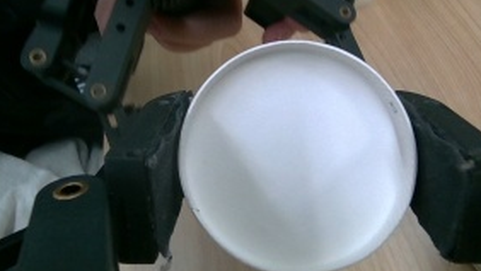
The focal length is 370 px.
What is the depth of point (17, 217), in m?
0.257
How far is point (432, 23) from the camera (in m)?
0.328
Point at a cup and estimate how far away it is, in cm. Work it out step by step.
Location: (297, 149)
Opposite edges: (179, 158), (415, 158)
Size in pixels = 415 - 179 = 236 px
Real size ≈ 5.1 cm
Distance from the camera = focal length × real size / size in pixels = 370 × 5.1 / 236 = 8.0 cm
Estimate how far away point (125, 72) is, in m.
0.129
